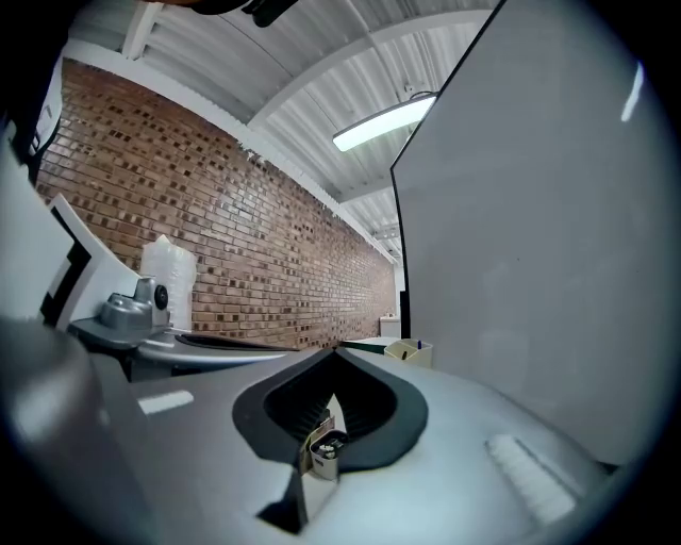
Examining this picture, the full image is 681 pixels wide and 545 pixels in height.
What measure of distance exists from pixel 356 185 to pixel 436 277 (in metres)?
2.43

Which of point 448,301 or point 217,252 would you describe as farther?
point 217,252

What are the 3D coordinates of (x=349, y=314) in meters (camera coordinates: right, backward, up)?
(0.150, -2.338, -0.667)

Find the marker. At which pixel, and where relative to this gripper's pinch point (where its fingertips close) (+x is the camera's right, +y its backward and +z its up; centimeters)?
(418, 344), offset (21.7, -27.1, -14.4)

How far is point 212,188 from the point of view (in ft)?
3.00

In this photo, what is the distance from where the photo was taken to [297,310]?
151.4cm

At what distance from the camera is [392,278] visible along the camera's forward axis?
15.487 ft

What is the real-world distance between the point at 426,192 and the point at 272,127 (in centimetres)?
197.9

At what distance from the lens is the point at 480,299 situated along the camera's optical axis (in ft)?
0.91

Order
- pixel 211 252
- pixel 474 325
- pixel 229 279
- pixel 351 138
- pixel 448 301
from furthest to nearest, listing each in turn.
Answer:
pixel 351 138 > pixel 229 279 > pixel 211 252 > pixel 448 301 > pixel 474 325

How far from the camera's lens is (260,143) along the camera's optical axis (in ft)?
4.18

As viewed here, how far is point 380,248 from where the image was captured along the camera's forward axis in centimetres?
391.6

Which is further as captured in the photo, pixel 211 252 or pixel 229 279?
pixel 229 279

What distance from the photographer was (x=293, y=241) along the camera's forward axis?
158.1 cm

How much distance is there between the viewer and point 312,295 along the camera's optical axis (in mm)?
1720

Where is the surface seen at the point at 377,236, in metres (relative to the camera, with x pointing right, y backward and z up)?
(0.923, -3.826, 0.807)

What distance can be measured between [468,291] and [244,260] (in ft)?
4.28

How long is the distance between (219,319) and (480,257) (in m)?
1.32
